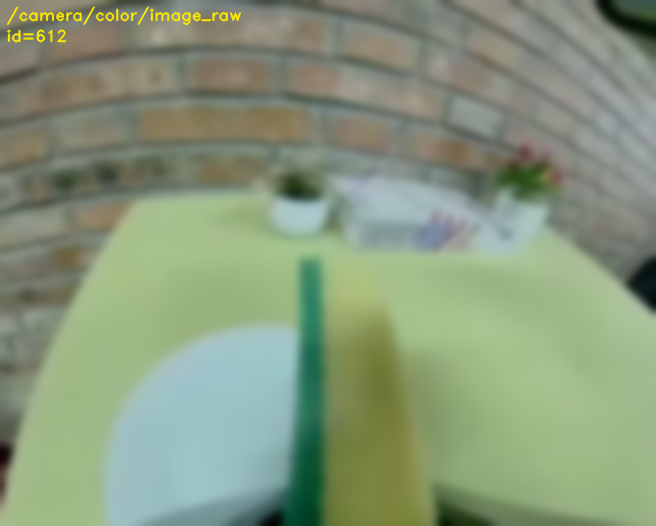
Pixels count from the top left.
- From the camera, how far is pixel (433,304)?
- ~25.7cm
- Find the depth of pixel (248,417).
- ~13.6cm
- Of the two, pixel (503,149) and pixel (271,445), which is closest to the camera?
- Pixel (271,445)
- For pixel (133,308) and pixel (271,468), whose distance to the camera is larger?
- Pixel (133,308)
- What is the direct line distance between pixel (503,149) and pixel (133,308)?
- ~61.0cm
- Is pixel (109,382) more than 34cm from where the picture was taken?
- No
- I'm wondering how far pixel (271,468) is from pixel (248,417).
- ~3.1cm
